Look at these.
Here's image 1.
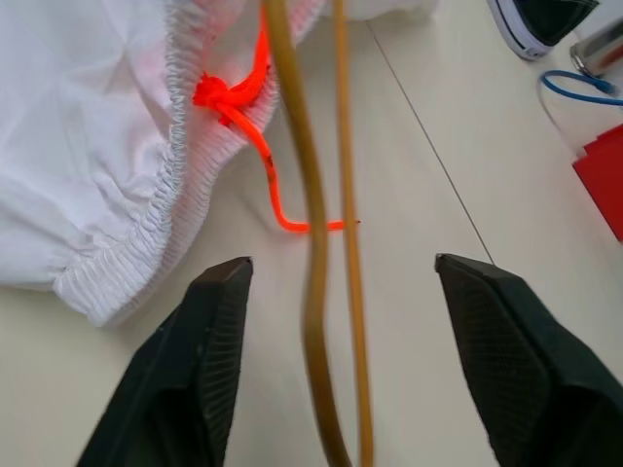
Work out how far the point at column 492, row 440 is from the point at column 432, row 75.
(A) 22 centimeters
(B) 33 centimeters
(B) 33 centimeters
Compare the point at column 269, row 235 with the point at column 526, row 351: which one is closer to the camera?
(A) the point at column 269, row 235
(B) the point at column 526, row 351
(B) the point at column 526, row 351
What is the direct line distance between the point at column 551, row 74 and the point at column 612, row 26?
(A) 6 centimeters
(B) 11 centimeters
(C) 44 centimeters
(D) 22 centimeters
(B) 11 centimeters
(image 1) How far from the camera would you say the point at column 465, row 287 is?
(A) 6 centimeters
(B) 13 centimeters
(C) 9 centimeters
(C) 9 centimeters
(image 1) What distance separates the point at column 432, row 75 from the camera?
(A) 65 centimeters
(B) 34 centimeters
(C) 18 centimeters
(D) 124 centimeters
(B) 34 centimeters
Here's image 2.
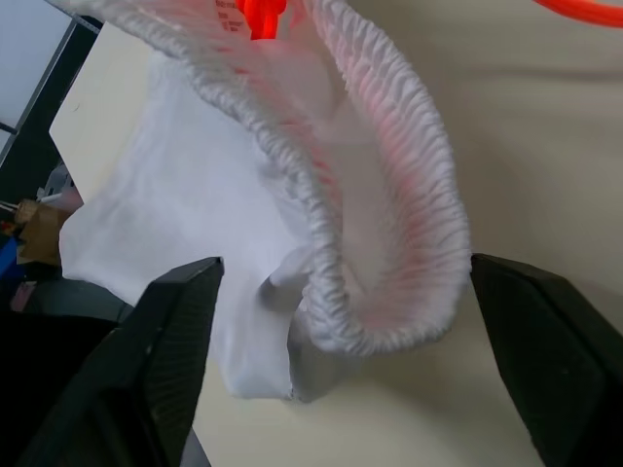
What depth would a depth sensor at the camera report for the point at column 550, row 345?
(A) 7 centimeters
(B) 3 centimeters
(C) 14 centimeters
(A) 7 centimeters
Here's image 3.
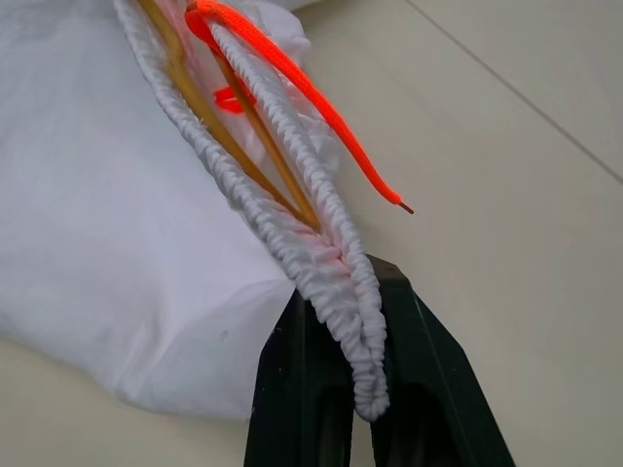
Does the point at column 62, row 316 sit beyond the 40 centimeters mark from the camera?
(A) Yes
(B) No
(B) No
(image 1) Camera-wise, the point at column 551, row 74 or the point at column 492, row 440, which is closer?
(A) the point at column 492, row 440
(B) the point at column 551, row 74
(A) the point at column 492, row 440
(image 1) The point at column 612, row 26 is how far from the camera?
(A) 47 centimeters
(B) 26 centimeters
(A) 47 centimeters
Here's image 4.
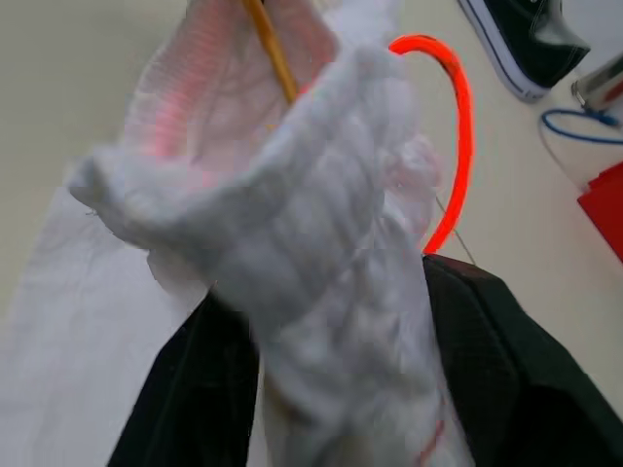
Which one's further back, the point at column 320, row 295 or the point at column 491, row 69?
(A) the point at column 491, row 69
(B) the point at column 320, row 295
(A) the point at column 491, row 69
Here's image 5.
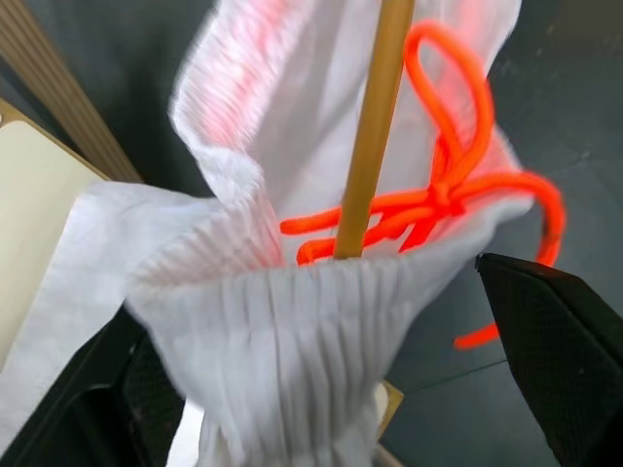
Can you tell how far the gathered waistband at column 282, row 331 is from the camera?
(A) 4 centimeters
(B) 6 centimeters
(B) 6 centimeters
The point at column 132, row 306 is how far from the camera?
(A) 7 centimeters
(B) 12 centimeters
(A) 7 centimeters
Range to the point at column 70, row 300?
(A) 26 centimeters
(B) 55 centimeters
(A) 26 centimeters
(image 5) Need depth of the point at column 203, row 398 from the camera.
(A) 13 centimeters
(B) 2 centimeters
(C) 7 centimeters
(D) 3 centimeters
(C) 7 centimeters
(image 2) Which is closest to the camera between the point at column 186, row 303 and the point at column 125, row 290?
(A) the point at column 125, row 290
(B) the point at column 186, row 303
(B) the point at column 186, row 303
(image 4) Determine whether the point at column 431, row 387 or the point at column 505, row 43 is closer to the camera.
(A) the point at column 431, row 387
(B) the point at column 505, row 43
(A) the point at column 431, row 387
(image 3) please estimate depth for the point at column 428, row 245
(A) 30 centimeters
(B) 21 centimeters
(B) 21 centimeters
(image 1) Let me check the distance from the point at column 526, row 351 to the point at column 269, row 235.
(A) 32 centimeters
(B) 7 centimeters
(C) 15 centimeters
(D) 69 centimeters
(C) 15 centimeters
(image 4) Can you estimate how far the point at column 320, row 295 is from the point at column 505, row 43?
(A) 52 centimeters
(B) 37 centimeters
(A) 52 centimeters
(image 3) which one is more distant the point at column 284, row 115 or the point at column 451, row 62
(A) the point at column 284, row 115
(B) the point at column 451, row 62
(B) the point at column 451, row 62
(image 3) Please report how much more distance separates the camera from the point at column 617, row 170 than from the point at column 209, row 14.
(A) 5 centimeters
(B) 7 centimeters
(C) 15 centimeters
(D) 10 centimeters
(C) 15 centimeters
